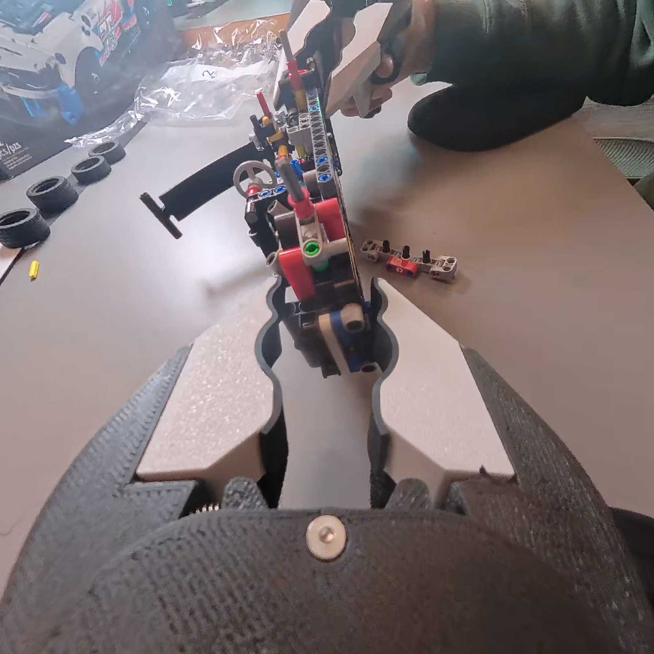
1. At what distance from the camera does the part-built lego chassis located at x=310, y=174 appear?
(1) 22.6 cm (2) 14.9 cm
2
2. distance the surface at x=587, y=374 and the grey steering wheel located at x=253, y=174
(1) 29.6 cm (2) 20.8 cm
2
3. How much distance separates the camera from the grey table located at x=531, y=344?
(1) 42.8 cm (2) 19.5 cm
2
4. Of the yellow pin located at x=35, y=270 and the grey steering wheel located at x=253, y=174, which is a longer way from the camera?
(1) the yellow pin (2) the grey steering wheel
1
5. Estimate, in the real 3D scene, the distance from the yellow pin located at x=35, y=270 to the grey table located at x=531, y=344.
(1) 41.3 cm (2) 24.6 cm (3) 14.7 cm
1
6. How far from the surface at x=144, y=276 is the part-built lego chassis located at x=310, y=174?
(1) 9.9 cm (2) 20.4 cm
2
